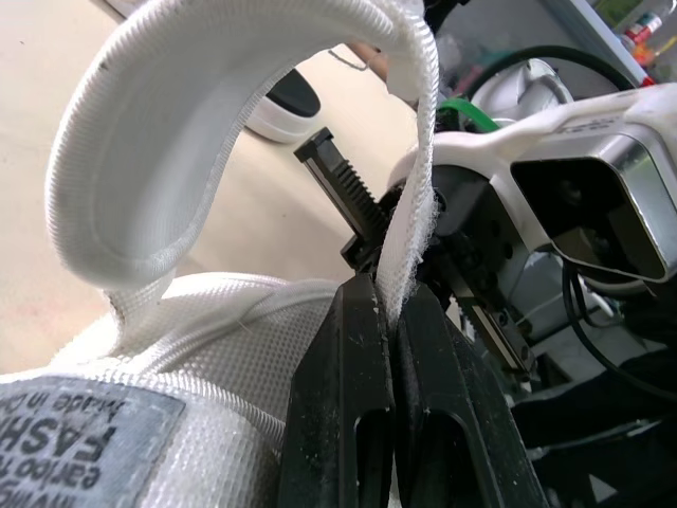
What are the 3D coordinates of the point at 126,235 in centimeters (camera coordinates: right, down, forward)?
(-3.7, -0.4, 7.3)

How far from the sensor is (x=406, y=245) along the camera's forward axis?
7.9 cm

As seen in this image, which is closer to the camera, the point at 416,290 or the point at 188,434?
the point at 188,434

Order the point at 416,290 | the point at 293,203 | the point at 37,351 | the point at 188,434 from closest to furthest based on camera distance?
the point at 188,434, the point at 416,290, the point at 37,351, the point at 293,203

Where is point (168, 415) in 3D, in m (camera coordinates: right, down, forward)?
(-0.026, 0.024, 0.062)

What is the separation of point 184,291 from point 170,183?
0.04 meters

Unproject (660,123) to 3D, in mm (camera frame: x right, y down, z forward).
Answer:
(77, -32, 99)

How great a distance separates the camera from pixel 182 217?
0.09m

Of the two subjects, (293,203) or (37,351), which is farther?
(293,203)

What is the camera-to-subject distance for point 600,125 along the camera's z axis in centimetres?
11.0

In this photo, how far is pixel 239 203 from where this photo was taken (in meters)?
0.22

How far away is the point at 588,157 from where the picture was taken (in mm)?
102

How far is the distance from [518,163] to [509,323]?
2.43 inches

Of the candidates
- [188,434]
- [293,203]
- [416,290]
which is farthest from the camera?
[293,203]

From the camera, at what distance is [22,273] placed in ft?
0.43

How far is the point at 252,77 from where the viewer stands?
7.1 centimetres

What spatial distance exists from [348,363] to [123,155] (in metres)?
0.05

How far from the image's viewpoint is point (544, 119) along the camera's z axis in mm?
131

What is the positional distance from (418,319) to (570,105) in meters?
0.10

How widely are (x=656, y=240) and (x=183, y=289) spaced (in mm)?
120

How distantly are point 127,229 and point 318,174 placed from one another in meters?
0.09

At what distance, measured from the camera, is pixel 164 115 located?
0.06 meters

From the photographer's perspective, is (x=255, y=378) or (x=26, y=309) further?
(x=26, y=309)
